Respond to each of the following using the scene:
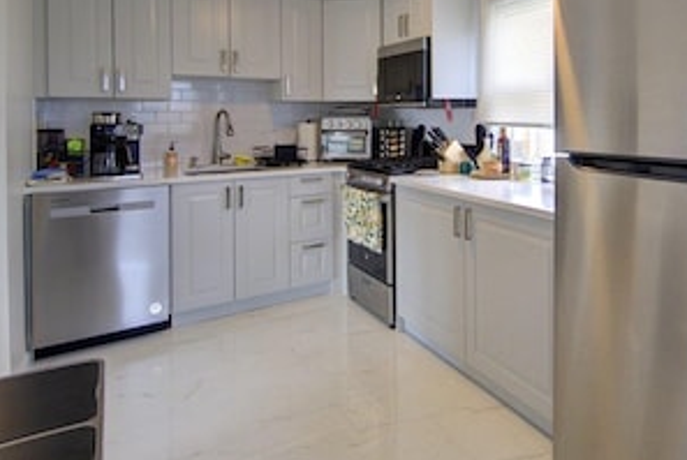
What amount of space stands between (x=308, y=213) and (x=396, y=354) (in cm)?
120

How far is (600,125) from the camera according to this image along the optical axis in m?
1.42

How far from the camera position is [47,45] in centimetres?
315

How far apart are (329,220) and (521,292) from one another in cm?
188

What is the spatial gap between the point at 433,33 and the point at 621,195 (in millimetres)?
2016

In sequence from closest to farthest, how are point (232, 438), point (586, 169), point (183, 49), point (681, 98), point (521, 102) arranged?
point (681, 98) → point (586, 169) → point (232, 438) → point (521, 102) → point (183, 49)

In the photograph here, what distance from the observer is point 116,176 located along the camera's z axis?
3402 millimetres

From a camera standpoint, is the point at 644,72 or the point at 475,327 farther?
the point at 475,327

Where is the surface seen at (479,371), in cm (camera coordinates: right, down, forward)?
(67, 63, 253)

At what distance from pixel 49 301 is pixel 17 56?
4.27 feet

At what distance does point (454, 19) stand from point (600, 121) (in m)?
1.95

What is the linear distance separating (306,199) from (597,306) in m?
2.41

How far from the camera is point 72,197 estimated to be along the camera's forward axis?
3.06 metres

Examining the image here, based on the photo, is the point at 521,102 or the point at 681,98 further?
the point at 521,102

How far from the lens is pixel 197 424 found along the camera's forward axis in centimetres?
248

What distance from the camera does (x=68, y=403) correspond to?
127 cm

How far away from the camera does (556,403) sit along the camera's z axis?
1814 mm

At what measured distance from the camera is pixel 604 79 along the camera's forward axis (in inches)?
54.1

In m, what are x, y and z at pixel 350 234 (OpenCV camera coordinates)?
(0.09, -0.01, 3.70)

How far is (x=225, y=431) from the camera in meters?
2.42

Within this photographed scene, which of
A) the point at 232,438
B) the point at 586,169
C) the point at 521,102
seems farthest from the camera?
the point at 521,102

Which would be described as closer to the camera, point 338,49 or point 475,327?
point 475,327

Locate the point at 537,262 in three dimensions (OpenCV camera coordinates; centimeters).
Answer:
(79, 11, 203)
